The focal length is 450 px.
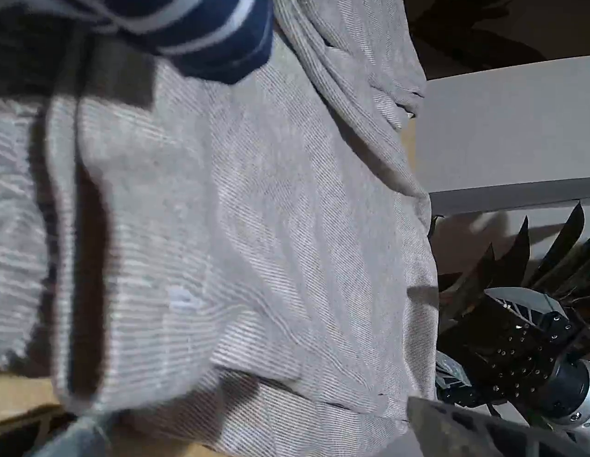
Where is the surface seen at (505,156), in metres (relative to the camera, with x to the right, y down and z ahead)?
(0.362, -0.128, 0.781)

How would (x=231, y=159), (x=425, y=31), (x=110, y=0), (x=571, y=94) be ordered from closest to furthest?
(x=110, y=0), (x=231, y=159), (x=571, y=94), (x=425, y=31)

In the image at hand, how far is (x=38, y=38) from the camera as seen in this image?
0.273ft

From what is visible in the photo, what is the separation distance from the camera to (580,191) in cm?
91.8

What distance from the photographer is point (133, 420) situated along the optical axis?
0.111 m

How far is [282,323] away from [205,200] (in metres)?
0.052

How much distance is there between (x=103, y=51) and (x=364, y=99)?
8.15 inches

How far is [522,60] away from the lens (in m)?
1.143

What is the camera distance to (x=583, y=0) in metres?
1.042

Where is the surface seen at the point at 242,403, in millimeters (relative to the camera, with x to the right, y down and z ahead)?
(-17, 59, 147)

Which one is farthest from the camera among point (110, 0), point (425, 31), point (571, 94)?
point (425, 31)

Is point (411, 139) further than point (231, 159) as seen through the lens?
Yes

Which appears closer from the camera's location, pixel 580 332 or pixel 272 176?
pixel 272 176

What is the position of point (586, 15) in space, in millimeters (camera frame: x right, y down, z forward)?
(716, -529, 1054)

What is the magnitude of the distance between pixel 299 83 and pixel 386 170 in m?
0.176

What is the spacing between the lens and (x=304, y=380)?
15.6 centimetres

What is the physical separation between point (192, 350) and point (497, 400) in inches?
17.71

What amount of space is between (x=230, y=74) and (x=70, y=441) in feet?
0.248

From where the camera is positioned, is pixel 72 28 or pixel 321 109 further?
pixel 321 109

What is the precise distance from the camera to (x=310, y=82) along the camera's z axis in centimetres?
22.7

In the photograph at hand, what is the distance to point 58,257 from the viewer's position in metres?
0.069

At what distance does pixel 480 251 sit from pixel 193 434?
132.1cm

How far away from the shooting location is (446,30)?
1175mm
